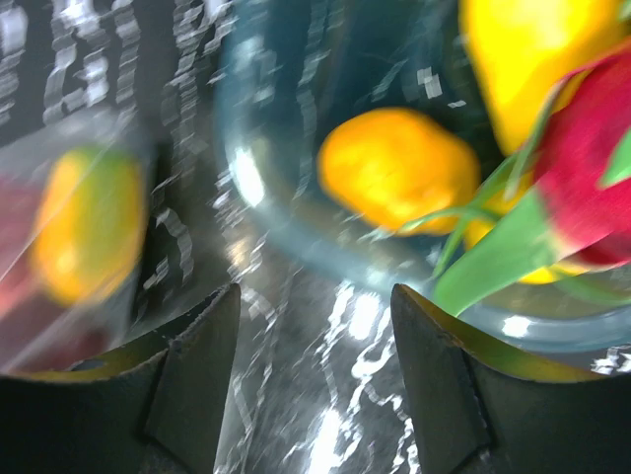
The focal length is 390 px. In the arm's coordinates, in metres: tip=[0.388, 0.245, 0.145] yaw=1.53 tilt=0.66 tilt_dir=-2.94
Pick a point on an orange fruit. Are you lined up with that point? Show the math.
Orange fruit: at (399, 168)
Spot straight below the gripper: (351, 226)
Offset right in the image ≈ 0.032 m
Offset up in the image ≈ 0.043 m
Image right, in the arm's axes = (cos(yaw), sin(yaw)) = (cos(1.53), sin(1.53)) = (0.041, 0.999)
Image up, in the arm's axes = (-sin(yaw), cos(yaw)) = (-0.999, 0.041)
Move = offset right · image right + offset up · image up = 0.032 · (0.041, 0.999) + 0.043 · (-0.999, 0.041) = (-0.042, 0.034) m
Goal = tip + move = (0.388, 0.245) + (-0.042, 0.034) = (0.346, 0.279) m
Distance to move = √((-0.042)² + 0.034²) = 0.054 m
Lined up (within 0.02 m)? 0.054 ≥ 0.02, so no
